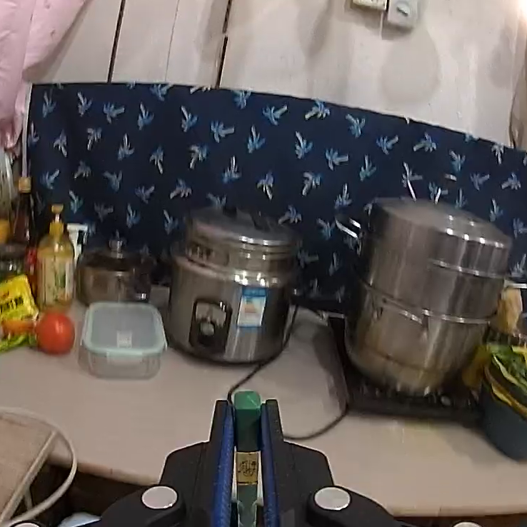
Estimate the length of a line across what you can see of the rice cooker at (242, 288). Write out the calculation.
Actual span ≈ 22.4 cm
Endpoints: (172, 274), (291, 299)
Apparent span = √((291 − 172)² + (299 − 274)²) = 122 px
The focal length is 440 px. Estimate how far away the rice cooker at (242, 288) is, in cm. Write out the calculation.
Distance = focal length × actual span / apparent span = 440 × 22.4 / 122 = 80.8 cm
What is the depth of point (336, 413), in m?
0.746
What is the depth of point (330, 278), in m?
1.094
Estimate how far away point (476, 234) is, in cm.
62.0
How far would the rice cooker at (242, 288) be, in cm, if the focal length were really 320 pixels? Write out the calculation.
Distance = focal length × actual span / apparent span = 320 × 22.4 / 122 = 58.8 cm
